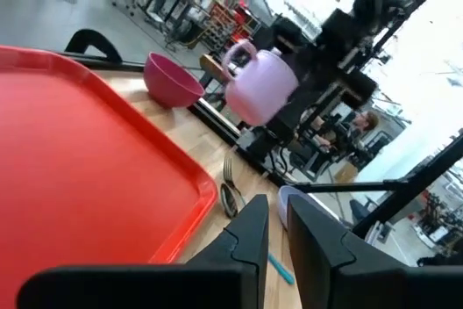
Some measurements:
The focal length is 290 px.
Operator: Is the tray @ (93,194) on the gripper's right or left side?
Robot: Left.
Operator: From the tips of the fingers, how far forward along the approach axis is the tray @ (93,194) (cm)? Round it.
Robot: About 19 cm.
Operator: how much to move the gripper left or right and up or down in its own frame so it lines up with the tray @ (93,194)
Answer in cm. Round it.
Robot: 19 cm left, 9 cm down.
